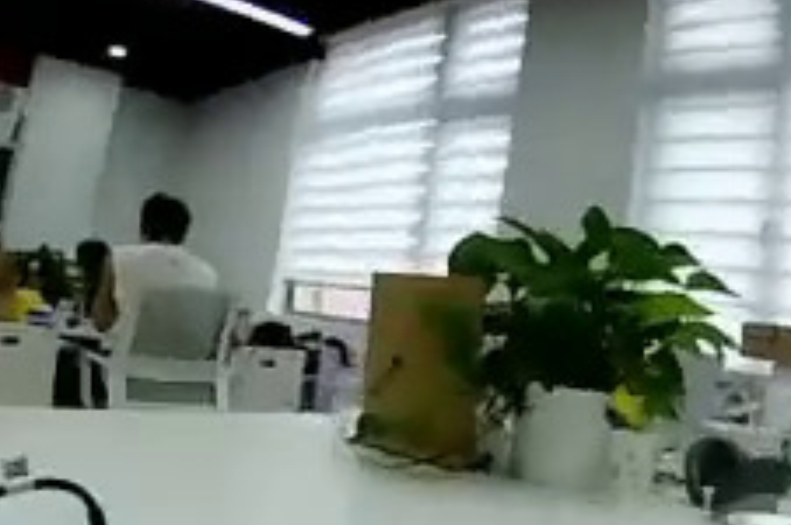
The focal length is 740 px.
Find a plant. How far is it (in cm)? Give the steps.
Pixel: (596, 313)
Edge pixels: (484, 323), (708, 308)
Size in pixels = sqrt((708 - 484)**2 + (323 - 308)**2) = 225 px
True size ~ 28.2 cm
Depth = focal length * true size / size in pixels = 740 * 28.2 / 225 = 92.7 cm
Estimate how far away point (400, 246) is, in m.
3.638
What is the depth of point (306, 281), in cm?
414.9
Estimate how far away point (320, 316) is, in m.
4.044
